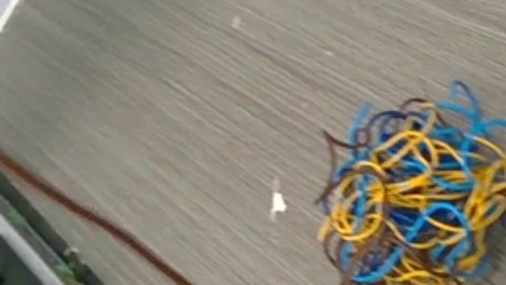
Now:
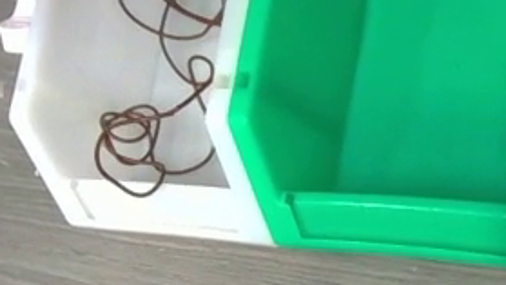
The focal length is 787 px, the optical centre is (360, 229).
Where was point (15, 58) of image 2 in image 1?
out of view
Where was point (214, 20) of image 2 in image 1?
out of view
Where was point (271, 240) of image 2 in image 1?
out of view
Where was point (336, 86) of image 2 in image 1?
out of view
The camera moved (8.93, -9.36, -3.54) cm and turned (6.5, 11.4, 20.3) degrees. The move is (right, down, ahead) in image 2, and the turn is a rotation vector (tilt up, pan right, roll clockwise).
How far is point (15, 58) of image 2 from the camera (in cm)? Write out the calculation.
Same point in image 1: out of view, so can't triangulate
Depth by eye ≈ 47.9 cm
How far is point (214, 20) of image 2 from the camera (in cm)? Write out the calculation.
Same point in image 1: out of view, so can't triangulate
Depth by eye ≈ 41.2 cm
